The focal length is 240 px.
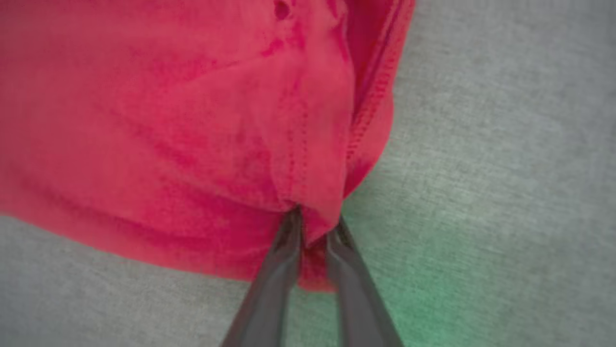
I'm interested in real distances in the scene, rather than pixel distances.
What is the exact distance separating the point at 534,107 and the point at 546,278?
6.7 cm

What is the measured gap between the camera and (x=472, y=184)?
0.291ft

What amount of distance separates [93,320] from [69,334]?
0.065 ft

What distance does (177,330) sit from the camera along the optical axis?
0.099 meters

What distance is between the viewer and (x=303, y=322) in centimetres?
9.3

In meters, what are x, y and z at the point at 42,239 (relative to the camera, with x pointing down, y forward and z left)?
(0.031, 0.105, 0.125)

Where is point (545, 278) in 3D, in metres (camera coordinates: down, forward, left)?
(0.041, 0.089, -0.092)

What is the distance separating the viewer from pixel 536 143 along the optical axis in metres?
0.088

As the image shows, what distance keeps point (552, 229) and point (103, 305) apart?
7.48 inches

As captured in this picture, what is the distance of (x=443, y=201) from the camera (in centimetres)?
8.9

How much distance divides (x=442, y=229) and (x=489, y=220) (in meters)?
0.018

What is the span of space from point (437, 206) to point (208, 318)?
10.2 centimetres

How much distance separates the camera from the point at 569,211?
8.8 centimetres

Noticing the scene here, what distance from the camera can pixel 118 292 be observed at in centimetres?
10.1

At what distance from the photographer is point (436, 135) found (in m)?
0.089

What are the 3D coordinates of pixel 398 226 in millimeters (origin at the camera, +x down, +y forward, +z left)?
(20, 90, -34)

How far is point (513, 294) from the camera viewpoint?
0.089 meters

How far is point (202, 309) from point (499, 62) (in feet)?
0.501
